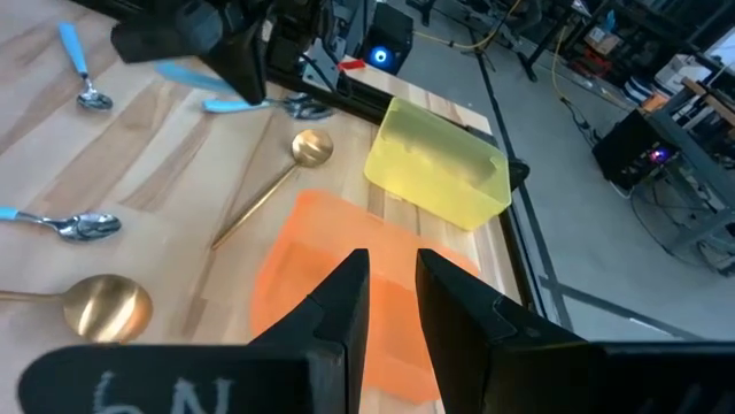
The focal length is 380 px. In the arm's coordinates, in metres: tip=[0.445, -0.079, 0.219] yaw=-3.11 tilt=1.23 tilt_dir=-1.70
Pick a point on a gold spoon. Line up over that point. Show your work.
Gold spoon: pixel (106, 303)
Where the gripper would land: below the picture
Error right in the picture ≈ -0.121 m
Error up in the picture ≈ 0.078 m
Picture right, in the arm's axes = (cos(yaw), sin(yaw)) = (cos(-3.11), sin(-3.11)) = (-1.000, -0.032)
Picture up, in the arm's axes = (-sin(yaw), cos(yaw)) = (0.032, -1.000)
Move = error right × picture right + error up × picture up = -0.121 × (-1.000, -0.032) + 0.078 × (0.032, -1.000) = (0.123, -0.074) m
Target = tip + move = (0.445, -0.079) + (0.123, -0.074) = (0.568, -0.153) m
Distance to move = √(0.123² + (-0.074)²) = 0.144 m
Lined up to begin with (within 0.02 m)? 0.144 ≥ 0.02, so no
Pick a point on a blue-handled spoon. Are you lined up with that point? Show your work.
Blue-handled spoon: pixel (93, 101)
Where the gripper would land: below the picture
Error right in the picture ≈ -0.227 m
Error up in the picture ≈ 0.279 m
Picture right, in the arm's axes = (cos(yaw), sin(yaw)) = (cos(-3.11), sin(-3.11)) = (-1.000, -0.032)
Picture up, in the arm's axes = (-sin(yaw), cos(yaw)) = (0.032, -1.000)
Move = error right × picture right + error up × picture up = -0.227 × (-1.000, -0.032) + 0.279 × (0.032, -1.000) = (0.236, -0.272) m
Target = tip + move = (0.445, -0.079) + (0.236, -0.272) = (0.681, -0.351) m
Distance to move = √(0.236² + (-0.272)²) = 0.360 m
Lined up (within 0.02 m)? 0.360 ≥ 0.02, so no
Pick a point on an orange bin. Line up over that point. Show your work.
Orange bin: pixel (330, 228)
Where the gripper would land: below the picture
Error right in the picture ≈ 0.029 m
Error up in the picture ≈ 0.186 m
Picture right, in the arm's axes = (cos(yaw), sin(yaw)) = (cos(-3.11), sin(-3.11)) = (-1.000, -0.032)
Picture up, in the arm's axes = (-sin(yaw), cos(yaw)) = (0.032, -1.000)
Move = error right × picture right + error up × picture up = 0.029 × (-1.000, -0.032) + 0.186 × (0.032, -1.000) = (-0.023, -0.187) m
Target = tip + move = (0.445, -0.079) + (-0.023, -0.187) = (0.422, -0.266) m
Distance to move = √((-0.023)² + (-0.187)²) = 0.188 m
Lined up to begin with (within 0.02 m)? 0.188 ≥ 0.02, so no
